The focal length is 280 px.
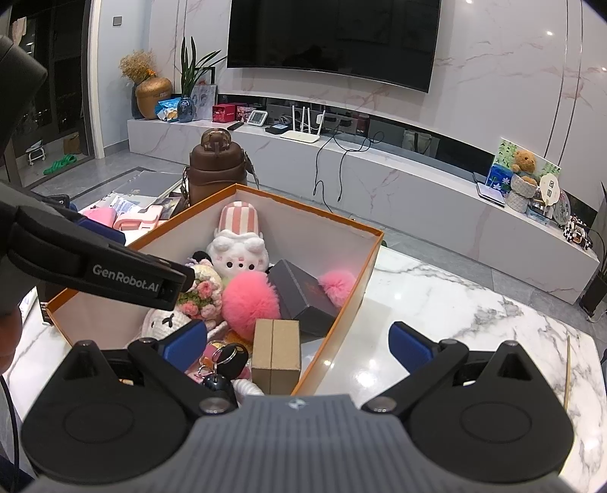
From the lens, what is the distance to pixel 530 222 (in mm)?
1006

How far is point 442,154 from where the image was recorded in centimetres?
133.1

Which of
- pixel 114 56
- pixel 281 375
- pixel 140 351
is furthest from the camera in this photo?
pixel 114 56

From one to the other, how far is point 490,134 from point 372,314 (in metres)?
1.33

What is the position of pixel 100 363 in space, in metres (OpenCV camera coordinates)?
(-0.058, 0.032, 0.064)

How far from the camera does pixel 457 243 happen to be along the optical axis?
123.8cm

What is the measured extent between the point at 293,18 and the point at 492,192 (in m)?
1.39

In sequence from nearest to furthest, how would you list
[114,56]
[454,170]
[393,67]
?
1. [393,67]
2. [454,170]
3. [114,56]

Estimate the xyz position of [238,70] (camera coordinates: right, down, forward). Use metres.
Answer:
(-0.396, -1.217, 1.553)

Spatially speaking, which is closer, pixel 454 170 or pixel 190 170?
pixel 190 170

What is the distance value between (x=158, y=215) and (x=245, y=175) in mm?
170

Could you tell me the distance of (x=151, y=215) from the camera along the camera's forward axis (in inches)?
17.51

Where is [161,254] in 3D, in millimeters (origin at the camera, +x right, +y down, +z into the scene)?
(-155, -2, 298)

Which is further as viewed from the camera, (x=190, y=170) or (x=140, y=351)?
(x=190, y=170)

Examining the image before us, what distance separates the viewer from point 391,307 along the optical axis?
0.39 meters

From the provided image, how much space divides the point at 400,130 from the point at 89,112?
2.50 m

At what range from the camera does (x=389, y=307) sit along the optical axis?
0.39 meters

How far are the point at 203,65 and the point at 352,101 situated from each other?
1103 millimetres

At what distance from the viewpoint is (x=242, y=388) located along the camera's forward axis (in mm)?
237

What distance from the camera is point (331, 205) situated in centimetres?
147.8

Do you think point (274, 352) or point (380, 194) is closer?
point (274, 352)

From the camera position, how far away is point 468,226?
3.843ft

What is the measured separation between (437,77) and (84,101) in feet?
8.88
